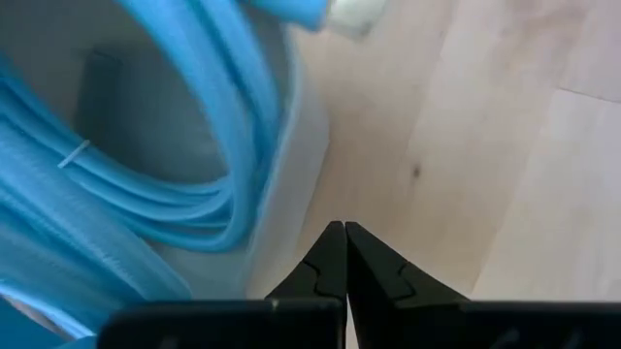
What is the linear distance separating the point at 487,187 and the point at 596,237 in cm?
4.5

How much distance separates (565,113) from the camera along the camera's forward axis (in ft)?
0.41

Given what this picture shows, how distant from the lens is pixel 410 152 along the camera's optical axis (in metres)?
0.14

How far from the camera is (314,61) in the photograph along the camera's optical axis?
146 mm

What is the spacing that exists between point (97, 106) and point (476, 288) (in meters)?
0.23

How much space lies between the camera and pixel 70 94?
0.622 ft

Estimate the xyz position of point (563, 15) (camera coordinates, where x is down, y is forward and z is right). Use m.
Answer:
(-0.063, 0.122, 0.098)

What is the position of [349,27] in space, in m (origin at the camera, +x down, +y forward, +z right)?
(-0.068, 0.142, 0.017)

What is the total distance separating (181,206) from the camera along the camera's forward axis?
164mm

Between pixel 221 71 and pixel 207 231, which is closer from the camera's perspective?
pixel 221 71

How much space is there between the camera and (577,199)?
0.12 meters

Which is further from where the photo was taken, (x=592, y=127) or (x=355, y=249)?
(x=592, y=127)

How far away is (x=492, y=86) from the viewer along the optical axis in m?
0.13

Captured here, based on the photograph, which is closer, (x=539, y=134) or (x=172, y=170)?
(x=539, y=134)

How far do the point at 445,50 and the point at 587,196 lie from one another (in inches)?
3.21

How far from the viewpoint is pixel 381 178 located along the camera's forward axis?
0.14 m

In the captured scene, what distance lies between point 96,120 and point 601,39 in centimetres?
25.0

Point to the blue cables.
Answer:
(194,145)
